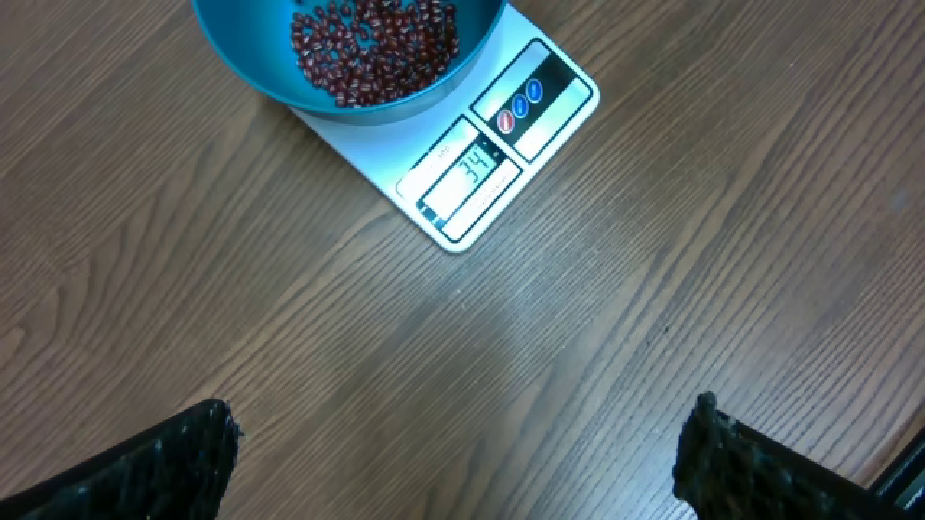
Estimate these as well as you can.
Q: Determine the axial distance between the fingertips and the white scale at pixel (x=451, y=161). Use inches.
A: 9.4
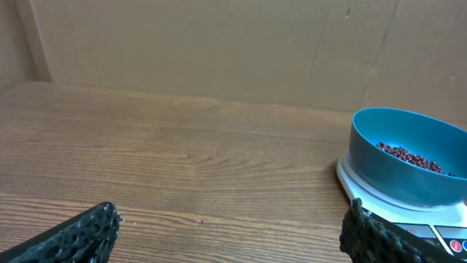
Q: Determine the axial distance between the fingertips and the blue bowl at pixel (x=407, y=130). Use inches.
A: 10.6
